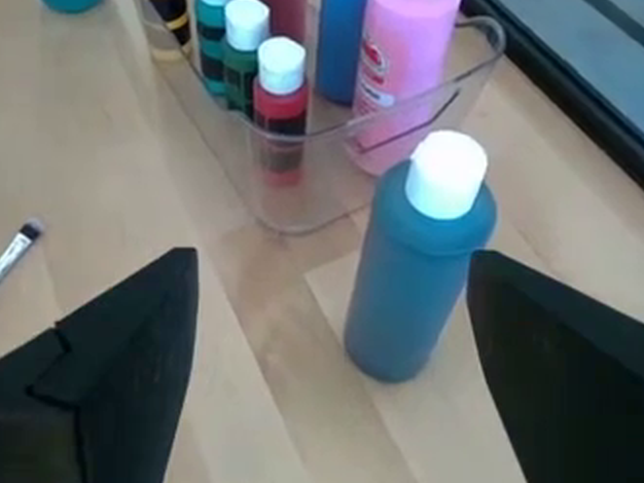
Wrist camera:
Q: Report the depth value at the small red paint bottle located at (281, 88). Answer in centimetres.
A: 36.7 centimetres
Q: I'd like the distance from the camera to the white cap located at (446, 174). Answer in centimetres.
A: 23.2 centimetres
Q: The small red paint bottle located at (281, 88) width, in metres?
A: 0.030 metres
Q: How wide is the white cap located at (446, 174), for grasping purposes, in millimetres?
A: 26 millimetres
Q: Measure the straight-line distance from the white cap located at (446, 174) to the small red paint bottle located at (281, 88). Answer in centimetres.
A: 15.6 centimetres
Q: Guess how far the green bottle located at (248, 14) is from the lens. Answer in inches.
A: 15.0 inches
